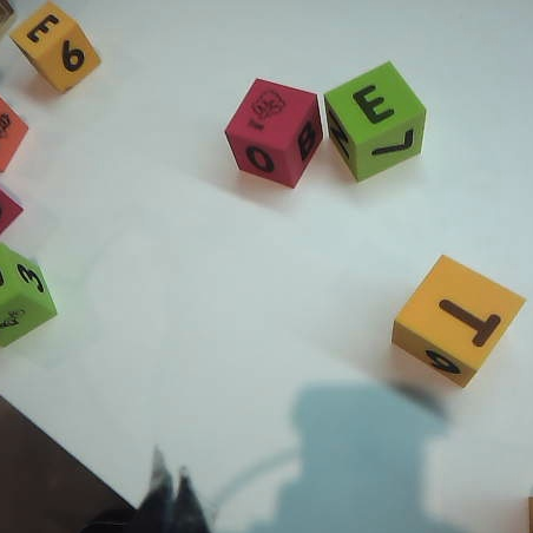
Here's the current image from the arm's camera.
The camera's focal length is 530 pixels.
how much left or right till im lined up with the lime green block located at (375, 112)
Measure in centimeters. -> right by 10.5
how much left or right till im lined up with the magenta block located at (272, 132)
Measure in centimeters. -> right by 3.7
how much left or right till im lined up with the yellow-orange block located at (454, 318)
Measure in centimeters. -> right by 13.4
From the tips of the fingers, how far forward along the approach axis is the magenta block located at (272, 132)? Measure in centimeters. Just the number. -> 31.6
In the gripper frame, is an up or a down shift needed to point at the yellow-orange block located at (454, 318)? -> down
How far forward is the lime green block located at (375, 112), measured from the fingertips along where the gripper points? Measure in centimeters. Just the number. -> 31.1
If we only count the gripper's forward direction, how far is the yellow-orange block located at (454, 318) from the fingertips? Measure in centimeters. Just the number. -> 18.5
